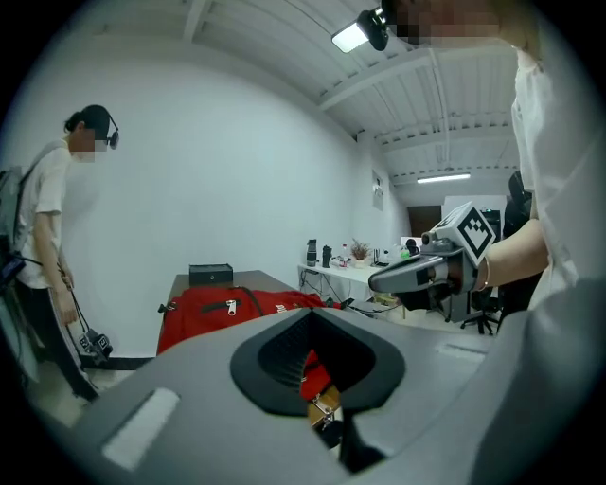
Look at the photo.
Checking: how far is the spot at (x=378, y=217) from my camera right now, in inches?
About 83.4 inches from the camera.
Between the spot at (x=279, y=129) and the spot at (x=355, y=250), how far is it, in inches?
Around 52.3 inches, point to point.
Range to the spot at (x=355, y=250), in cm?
I'd say 129.2 centimetres.
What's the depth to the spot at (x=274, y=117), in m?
It's about 1.045 metres away.
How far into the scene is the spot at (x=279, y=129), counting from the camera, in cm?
Close to 109.9 centimetres.
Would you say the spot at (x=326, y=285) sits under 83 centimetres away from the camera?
no
